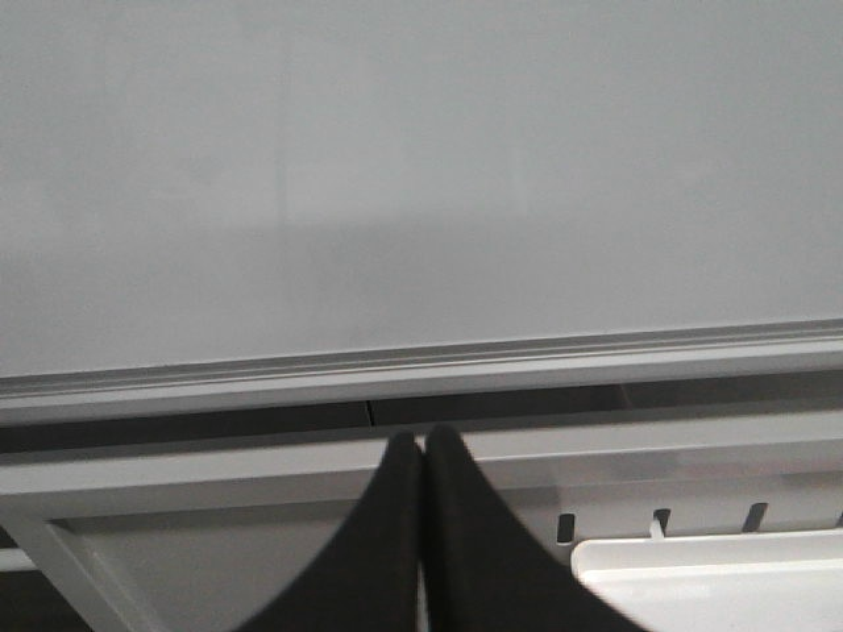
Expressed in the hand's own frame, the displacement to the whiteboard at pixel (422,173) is 1 millimeter to the left, 41 millimeters up and 89 millimeters forward.
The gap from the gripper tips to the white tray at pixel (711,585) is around 227 millimeters.
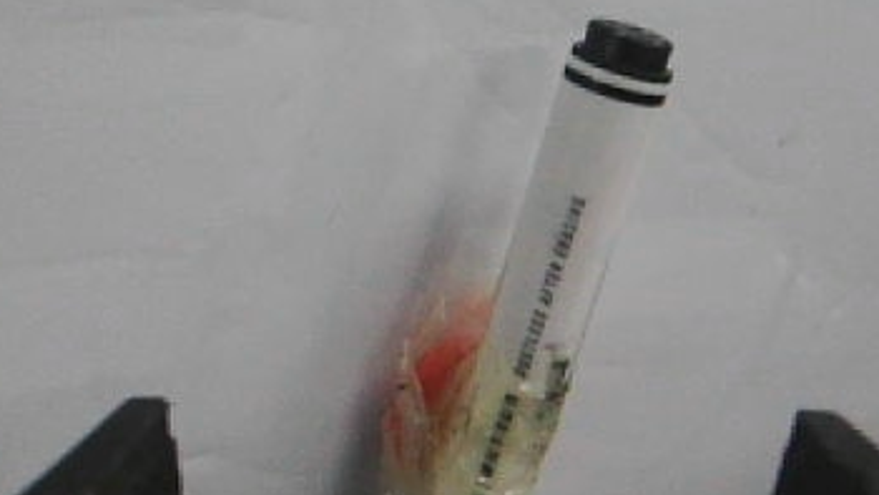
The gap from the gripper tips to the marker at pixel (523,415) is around 69 millimeters.
